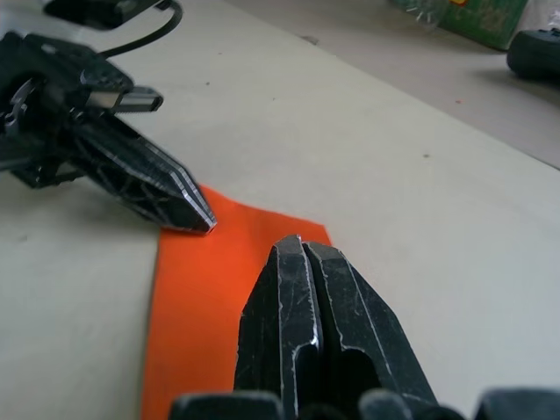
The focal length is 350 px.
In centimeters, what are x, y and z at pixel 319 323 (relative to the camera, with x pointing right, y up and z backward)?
(0.8, -2.1, -6.4)

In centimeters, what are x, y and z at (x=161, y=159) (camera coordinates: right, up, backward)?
(-5.0, 2.2, -14.6)

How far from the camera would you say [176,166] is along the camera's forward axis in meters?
0.15

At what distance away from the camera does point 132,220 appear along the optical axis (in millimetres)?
161

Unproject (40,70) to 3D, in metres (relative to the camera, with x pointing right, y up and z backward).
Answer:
(-0.091, 0.053, -0.128)

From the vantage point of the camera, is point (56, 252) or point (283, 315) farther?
point (56, 252)

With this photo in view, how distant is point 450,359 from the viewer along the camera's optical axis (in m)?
0.12

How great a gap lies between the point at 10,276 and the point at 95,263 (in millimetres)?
31

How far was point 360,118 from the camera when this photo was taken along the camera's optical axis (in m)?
0.24

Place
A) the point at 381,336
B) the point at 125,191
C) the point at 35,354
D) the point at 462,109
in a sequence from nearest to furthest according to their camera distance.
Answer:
the point at 381,336, the point at 35,354, the point at 125,191, the point at 462,109

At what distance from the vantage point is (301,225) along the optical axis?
0.16 m

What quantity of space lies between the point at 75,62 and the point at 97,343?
107 millimetres

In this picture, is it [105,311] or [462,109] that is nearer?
[105,311]

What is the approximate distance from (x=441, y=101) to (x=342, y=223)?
0.16m

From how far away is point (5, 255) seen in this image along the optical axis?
14.2 centimetres

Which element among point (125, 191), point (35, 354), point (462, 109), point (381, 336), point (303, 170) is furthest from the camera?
point (462, 109)

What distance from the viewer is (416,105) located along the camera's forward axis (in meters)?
0.25

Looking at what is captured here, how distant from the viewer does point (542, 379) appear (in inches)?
4.50

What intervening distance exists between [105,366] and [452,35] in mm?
444

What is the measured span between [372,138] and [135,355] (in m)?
0.18

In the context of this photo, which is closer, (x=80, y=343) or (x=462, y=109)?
(x=80, y=343)

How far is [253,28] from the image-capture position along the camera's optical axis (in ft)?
1.21

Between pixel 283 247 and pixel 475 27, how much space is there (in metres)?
0.40
